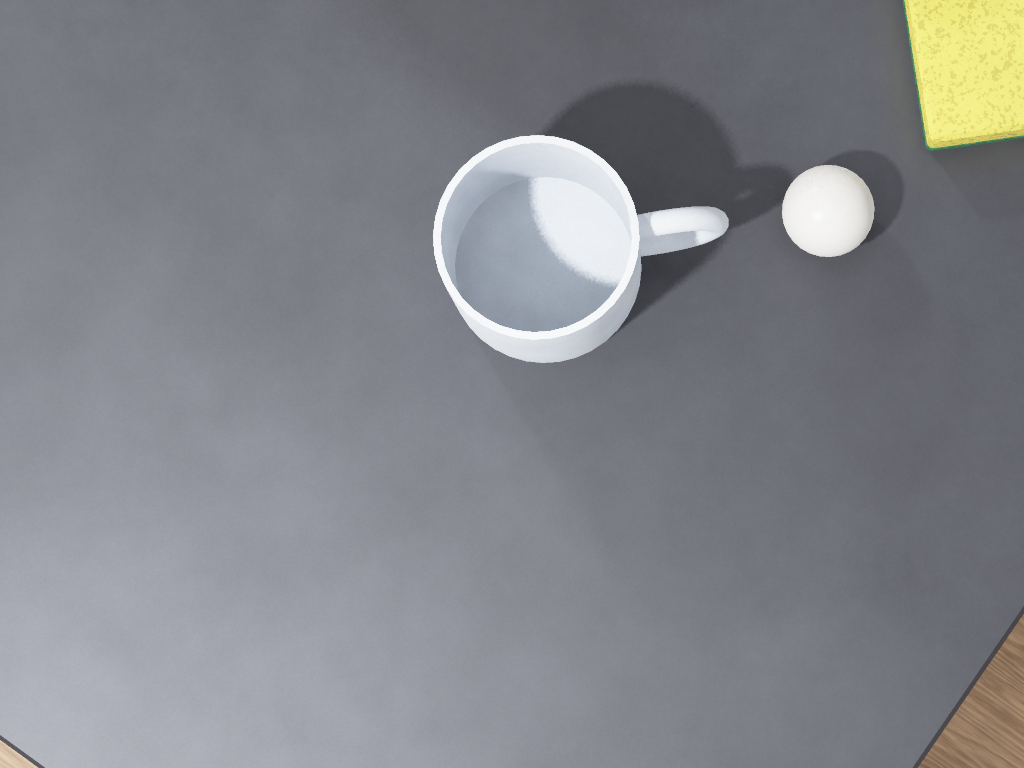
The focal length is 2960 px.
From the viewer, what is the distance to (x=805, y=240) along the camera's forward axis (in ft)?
3.99

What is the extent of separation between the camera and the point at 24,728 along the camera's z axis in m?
1.24

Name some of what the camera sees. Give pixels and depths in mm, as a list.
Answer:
- ball [828, 210]: 1207 mm

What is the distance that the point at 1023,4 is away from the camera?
1.23 meters

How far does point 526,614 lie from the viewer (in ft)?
4.05

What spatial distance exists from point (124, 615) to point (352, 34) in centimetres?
26.5

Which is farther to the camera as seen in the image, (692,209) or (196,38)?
(196,38)

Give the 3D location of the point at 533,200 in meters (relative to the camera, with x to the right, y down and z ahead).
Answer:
(0.009, -0.077, 1.248)

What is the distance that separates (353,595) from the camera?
1.24 metres

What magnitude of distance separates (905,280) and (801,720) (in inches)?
7.43

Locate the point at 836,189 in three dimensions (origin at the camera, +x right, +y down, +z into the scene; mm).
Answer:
(132, -79, 1208)

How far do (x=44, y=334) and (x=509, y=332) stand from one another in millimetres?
219

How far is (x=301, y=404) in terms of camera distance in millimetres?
1248

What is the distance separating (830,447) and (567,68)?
0.641 feet

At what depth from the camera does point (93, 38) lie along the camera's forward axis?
127.0 centimetres

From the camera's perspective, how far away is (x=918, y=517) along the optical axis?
1229mm

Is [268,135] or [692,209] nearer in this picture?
[692,209]
